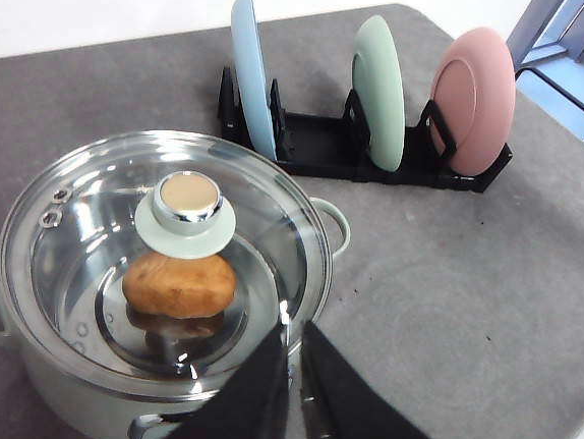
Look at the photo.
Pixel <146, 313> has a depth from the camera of 16 inches.
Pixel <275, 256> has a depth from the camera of 18 inches.
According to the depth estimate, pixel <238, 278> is 18 inches from the camera.
